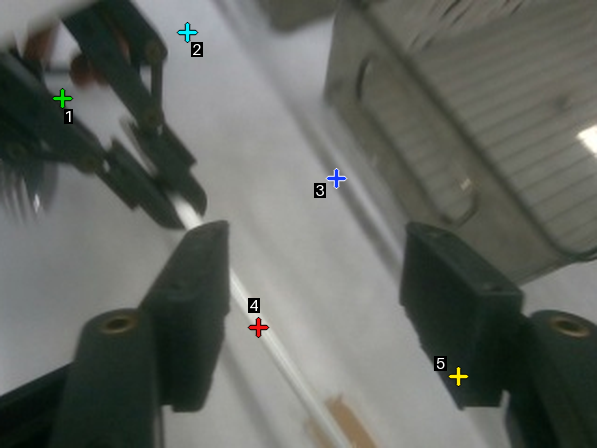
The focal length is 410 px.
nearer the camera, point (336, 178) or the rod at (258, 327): rod at (258, 327)
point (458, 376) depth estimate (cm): 8
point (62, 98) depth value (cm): 24
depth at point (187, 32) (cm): 26
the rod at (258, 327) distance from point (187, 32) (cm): 20
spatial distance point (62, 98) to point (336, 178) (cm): 17
